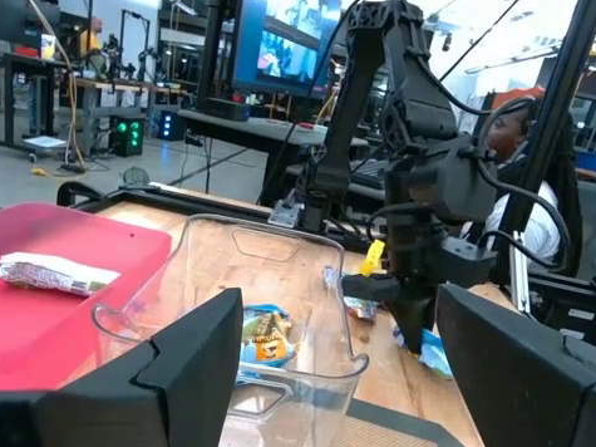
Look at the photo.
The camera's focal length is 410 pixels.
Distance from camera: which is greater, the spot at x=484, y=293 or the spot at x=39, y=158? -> spot at x=39, y=158
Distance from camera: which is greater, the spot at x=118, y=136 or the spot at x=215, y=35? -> spot at x=118, y=136
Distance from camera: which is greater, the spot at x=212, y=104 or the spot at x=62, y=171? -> spot at x=62, y=171
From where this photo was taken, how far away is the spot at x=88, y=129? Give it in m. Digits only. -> 4.11
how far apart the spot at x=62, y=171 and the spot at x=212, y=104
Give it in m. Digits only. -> 2.91
